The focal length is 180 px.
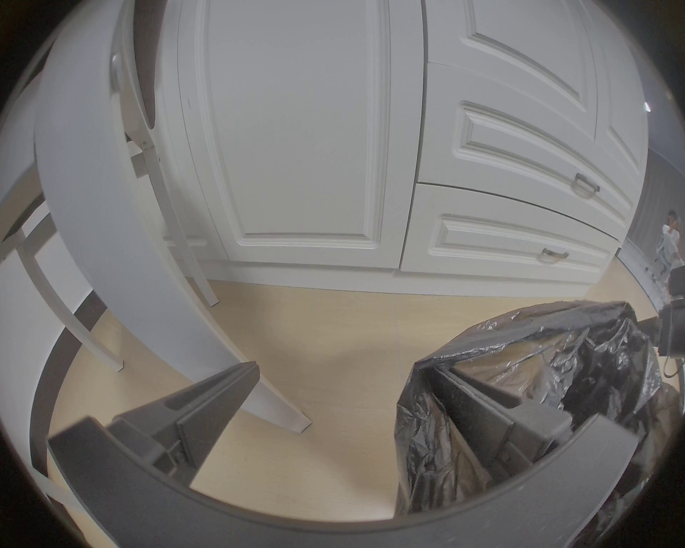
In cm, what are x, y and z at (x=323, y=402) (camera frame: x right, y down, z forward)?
(-3.0, 20.8, 26.1)

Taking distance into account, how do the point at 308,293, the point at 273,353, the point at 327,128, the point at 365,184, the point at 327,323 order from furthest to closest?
1. the point at 308,293
2. the point at 327,323
3. the point at 273,353
4. the point at 365,184
5. the point at 327,128

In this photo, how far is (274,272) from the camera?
434mm

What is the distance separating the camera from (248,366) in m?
0.09

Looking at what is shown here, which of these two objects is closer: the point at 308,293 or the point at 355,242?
the point at 355,242

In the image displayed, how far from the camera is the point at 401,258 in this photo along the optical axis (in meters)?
0.36

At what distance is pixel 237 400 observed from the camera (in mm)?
71

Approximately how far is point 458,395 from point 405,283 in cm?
36.2

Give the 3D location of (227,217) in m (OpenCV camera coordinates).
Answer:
(-0.237, -0.117, 0.337)

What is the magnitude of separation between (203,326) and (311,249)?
12.38 inches

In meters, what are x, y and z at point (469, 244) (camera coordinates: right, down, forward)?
(0.251, -0.057, 0.317)

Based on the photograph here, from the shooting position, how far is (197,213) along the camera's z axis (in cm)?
33.4

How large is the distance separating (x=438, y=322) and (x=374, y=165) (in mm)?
337

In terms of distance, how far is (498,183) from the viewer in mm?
231

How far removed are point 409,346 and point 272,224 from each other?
0.36 meters

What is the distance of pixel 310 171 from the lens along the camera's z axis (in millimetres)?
270

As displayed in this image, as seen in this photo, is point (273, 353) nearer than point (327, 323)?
Yes

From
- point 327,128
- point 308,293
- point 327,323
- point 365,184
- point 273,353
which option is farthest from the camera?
point 308,293

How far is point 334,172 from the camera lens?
0.27 m

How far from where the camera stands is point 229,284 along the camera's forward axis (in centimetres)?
47.7

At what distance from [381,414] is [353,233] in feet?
1.03

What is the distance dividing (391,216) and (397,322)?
21.9cm

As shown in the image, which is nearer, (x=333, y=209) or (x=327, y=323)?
(x=333, y=209)
